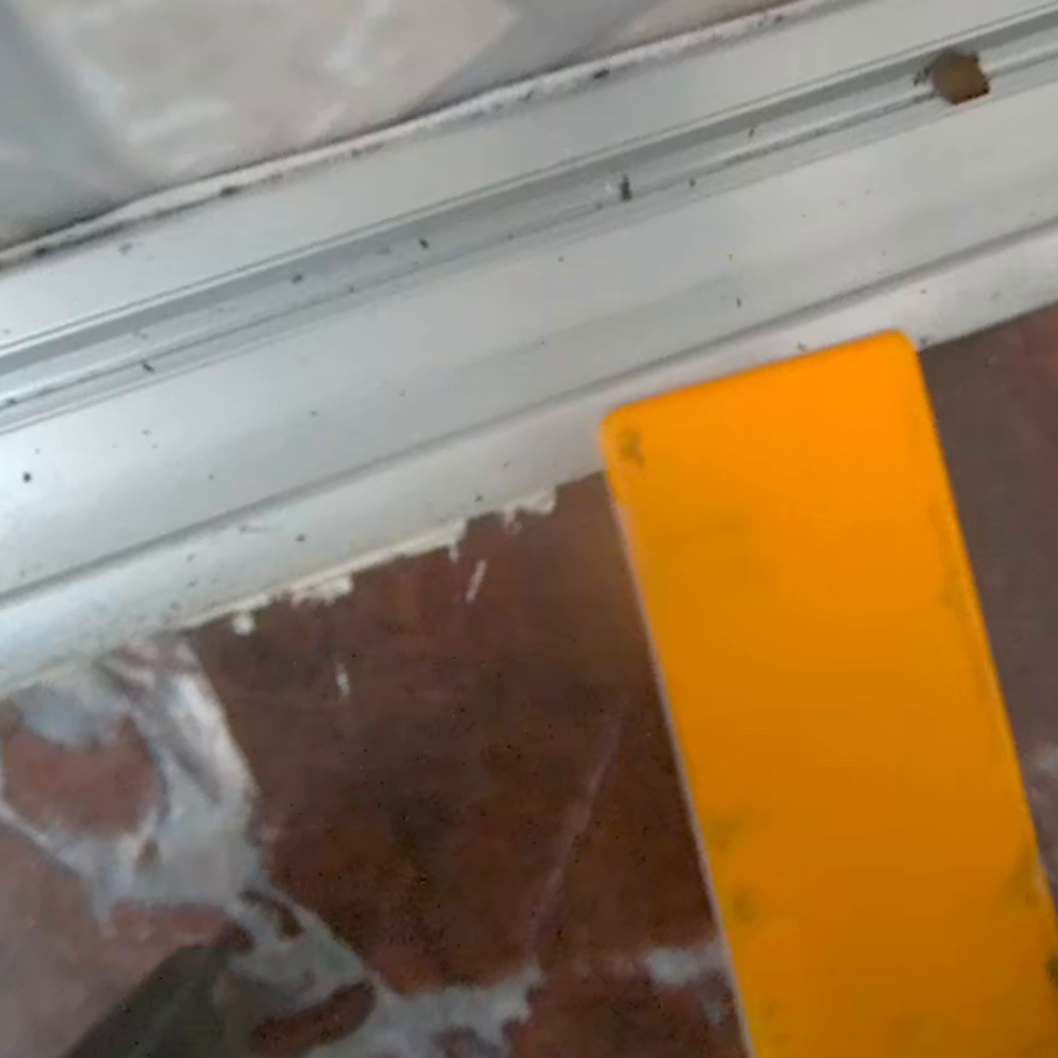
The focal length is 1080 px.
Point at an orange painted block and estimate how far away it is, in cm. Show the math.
Position in the image: (776, 474)
Edges: (718, 918), (1035, 841)
Apparent size = √((1035 − 718)² + (918 − 841)²) = 326 px
True size ≈ 2.8 cm
Distance from the camera = focal length × true size ÷ apparent size = 1080 × 2.8 ÷ 326 = 9.3 cm
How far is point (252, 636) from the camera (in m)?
0.101
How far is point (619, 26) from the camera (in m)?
0.146
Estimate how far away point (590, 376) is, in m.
0.148
